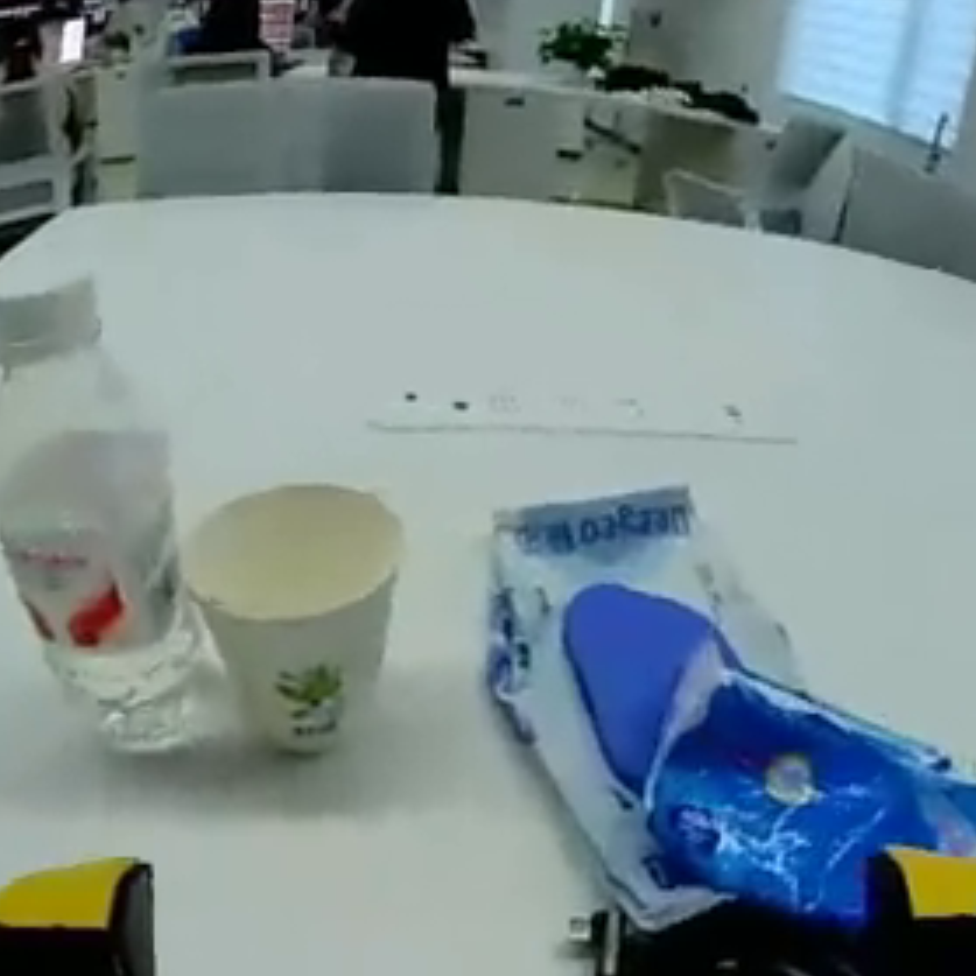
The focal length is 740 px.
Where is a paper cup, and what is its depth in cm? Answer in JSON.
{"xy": [292, 568], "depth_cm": 23.7}
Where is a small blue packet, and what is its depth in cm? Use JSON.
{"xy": [774, 792], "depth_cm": 23.5}
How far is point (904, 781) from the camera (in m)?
0.23
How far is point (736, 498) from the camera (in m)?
0.43
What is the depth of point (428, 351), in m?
0.53
